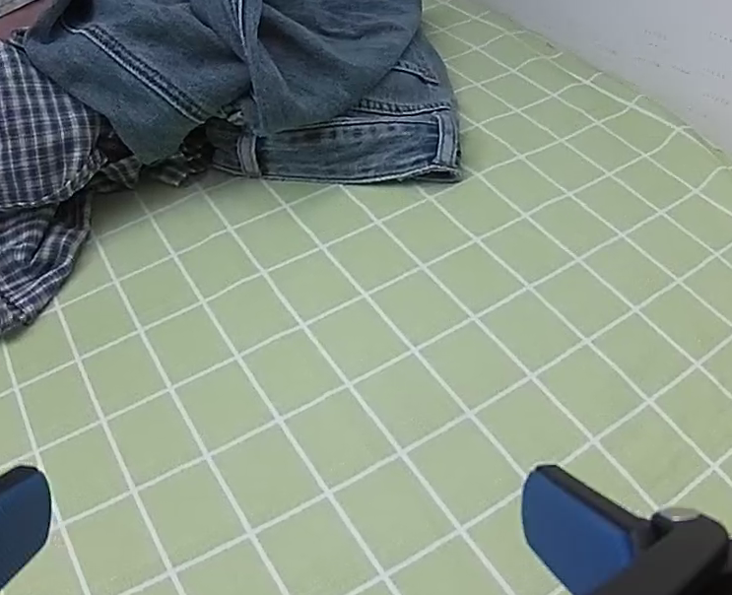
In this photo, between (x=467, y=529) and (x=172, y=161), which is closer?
(x=467, y=529)

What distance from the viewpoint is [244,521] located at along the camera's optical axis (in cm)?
31.4

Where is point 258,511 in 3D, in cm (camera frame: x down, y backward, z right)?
(9.6, -31.8, -4.7)

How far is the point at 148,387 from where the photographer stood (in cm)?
36.8

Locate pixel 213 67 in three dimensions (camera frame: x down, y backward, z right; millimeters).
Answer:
(-140, -423, -91)

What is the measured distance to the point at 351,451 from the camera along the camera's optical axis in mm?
338

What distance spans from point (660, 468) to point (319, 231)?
23.9cm

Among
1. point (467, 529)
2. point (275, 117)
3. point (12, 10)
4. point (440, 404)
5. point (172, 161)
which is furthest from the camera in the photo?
point (12, 10)

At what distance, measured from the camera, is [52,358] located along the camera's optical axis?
38.2 centimetres

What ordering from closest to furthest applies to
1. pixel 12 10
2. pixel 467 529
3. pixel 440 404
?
pixel 467 529 < pixel 440 404 < pixel 12 10

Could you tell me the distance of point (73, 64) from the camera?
40.4 cm

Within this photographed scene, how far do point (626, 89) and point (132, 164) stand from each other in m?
0.375

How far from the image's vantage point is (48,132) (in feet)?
1.333

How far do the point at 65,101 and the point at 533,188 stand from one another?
0.298 metres

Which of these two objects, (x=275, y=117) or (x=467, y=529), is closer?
(x=467, y=529)

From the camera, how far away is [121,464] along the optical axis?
33.6 centimetres

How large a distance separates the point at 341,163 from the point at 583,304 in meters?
0.176

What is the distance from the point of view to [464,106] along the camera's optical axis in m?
0.532

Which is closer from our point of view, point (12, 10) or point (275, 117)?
point (275, 117)

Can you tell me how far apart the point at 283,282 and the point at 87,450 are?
145 mm

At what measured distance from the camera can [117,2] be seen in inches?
16.32

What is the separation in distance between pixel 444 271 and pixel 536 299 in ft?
0.180

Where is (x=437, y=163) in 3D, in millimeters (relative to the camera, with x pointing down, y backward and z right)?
(-83, -453, 45)
